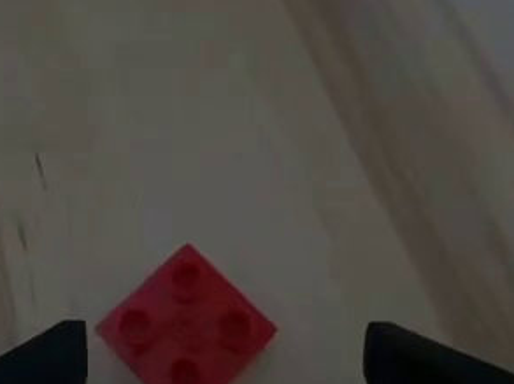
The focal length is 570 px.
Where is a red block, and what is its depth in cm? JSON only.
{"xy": [185, 330], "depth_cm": 13.5}
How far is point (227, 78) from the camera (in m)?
0.181
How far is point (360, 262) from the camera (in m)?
0.160
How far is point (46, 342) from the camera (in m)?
0.093
